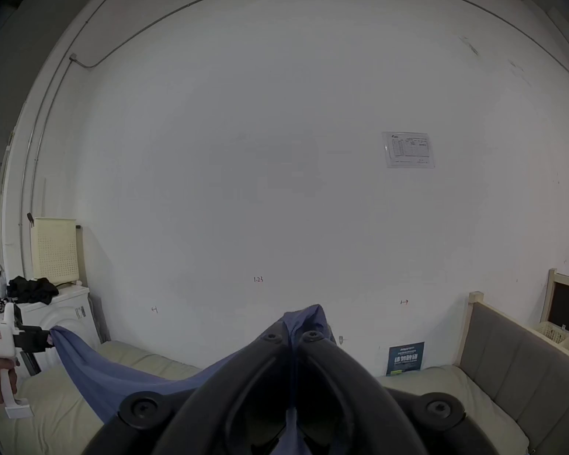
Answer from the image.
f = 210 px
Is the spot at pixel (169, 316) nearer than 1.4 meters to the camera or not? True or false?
true

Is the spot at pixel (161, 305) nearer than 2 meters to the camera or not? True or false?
true

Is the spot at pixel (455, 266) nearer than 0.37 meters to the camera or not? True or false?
false

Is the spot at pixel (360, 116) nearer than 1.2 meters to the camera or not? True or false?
true

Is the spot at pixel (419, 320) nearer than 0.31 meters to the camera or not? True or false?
false

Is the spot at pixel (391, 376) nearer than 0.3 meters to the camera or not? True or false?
false

